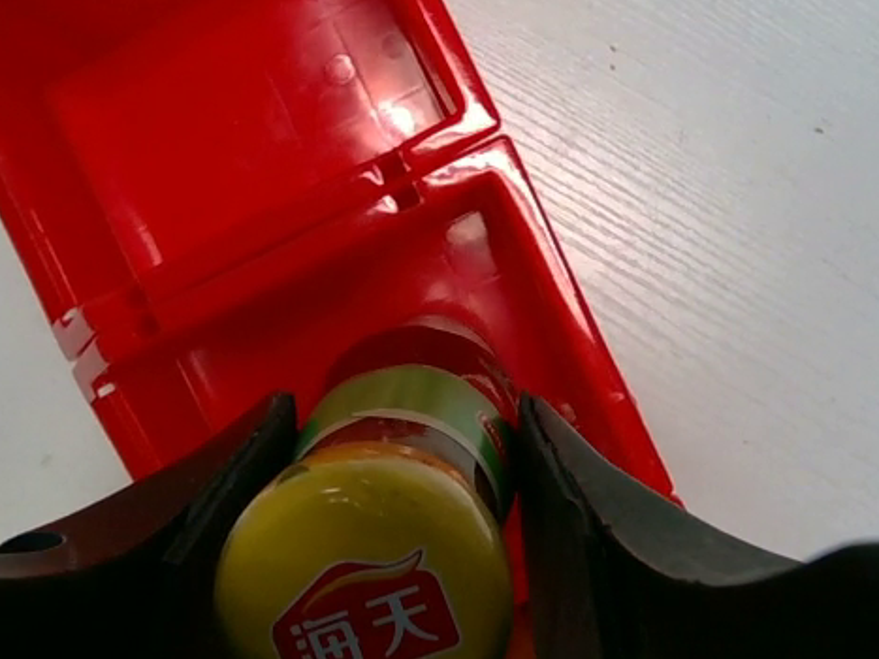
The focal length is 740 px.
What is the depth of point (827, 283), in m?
0.291
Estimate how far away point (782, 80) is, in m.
0.284
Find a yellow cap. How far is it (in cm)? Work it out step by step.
Position in the image: (366, 601)
Endpoints: (229, 643), (504, 552)
Apparent size = sqrt((504 - 229)^2 + (643 - 552)^2) = 290 px
Actual size ≈ 3.3 cm
Distance from the camera = focal length * actual size / apparent size = 740 * 3.3 / 290 = 8.4 cm
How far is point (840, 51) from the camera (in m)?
0.282
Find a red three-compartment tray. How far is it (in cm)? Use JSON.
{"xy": [219, 108], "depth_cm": 29.5}
